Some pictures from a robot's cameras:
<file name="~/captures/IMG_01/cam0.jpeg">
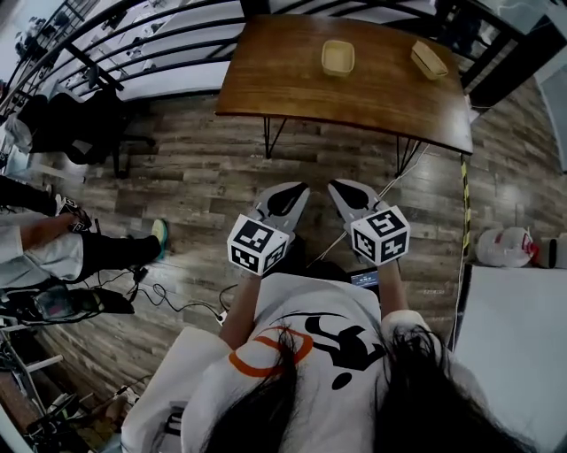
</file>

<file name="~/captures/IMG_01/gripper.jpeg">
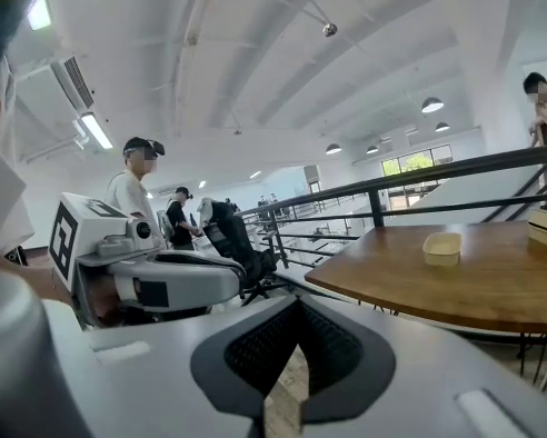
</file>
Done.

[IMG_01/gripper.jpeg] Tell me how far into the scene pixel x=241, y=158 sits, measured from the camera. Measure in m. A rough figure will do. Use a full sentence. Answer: Pixel x=241, y=158 has a depth from the camera of 4.9 meters.
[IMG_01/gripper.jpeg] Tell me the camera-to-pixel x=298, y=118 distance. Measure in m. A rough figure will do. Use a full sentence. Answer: Looking through the camera, pixel x=298, y=118 is about 4.7 meters away.
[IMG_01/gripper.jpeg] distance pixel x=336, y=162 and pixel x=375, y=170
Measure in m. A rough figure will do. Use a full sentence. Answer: The distance separating pixel x=336, y=162 and pixel x=375, y=170 is roughly 1.6 meters.
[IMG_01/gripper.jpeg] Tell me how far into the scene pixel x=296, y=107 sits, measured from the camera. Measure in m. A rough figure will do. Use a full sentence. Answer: The z-distance from the camera to pixel x=296, y=107 is 4.1 meters.
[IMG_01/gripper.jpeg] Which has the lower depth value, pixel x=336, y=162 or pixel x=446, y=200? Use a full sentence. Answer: Between pixel x=336, y=162 and pixel x=446, y=200, the one more in the foreground is pixel x=446, y=200.
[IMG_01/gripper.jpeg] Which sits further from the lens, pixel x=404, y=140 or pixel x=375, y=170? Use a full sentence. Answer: Ranking pixel x=375, y=170 and pixel x=404, y=140 by depth, the farther comes out as pixel x=375, y=170.
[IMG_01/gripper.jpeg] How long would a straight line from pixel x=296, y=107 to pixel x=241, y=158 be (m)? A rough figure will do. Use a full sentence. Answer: A straight line from pixel x=296, y=107 to pixel x=241, y=158 would be 2.1 meters long.
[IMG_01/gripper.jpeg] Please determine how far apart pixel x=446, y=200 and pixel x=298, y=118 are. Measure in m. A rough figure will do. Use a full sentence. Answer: Measured in 3D, the distance from pixel x=446, y=200 to pixel x=298, y=118 is 4.6 meters.
